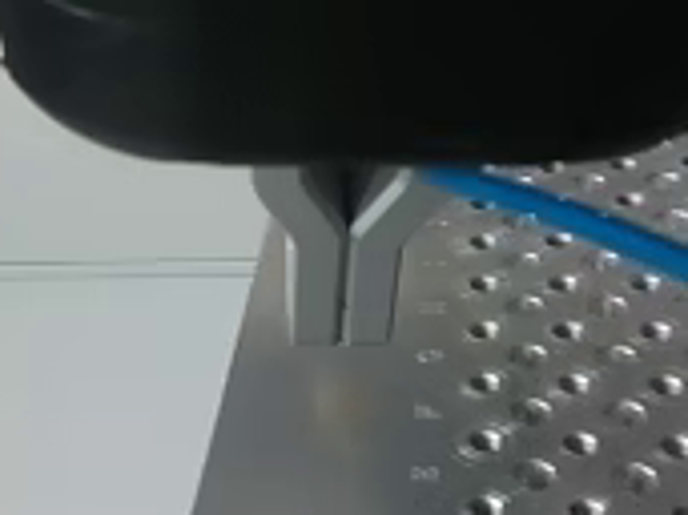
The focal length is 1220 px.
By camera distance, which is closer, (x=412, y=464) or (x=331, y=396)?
(x=412, y=464)

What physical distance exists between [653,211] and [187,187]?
113.0cm

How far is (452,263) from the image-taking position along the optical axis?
0.331 metres

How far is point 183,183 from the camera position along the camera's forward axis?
1.438 metres

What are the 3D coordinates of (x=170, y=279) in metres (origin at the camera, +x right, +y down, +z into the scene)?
(-0.216, 0.028, 1.511)

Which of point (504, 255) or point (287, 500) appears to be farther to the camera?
point (504, 255)

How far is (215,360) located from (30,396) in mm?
210

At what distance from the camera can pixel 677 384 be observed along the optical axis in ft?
0.938

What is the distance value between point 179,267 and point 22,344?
0.215m

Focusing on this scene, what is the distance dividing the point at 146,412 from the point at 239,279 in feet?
0.835

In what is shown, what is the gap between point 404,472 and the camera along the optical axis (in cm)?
26.6

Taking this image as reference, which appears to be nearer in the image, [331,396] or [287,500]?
[287,500]

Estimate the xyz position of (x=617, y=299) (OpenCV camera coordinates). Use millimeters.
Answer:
(68, 11, 312)

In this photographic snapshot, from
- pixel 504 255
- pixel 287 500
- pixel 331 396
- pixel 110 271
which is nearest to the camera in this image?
pixel 287 500

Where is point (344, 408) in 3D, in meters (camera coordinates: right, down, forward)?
(0.000, 0.035, 0.285)

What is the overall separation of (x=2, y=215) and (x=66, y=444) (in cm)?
35.4

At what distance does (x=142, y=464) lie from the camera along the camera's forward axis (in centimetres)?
123.7

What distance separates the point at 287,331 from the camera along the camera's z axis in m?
0.310

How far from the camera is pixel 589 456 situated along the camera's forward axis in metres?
0.266

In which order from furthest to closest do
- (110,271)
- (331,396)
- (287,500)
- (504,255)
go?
(110,271) → (504,255) → (331,396) → (287,500)

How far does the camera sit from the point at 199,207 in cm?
145.6

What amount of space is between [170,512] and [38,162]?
48.7 centimetres

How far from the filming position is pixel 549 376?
0.289 metres
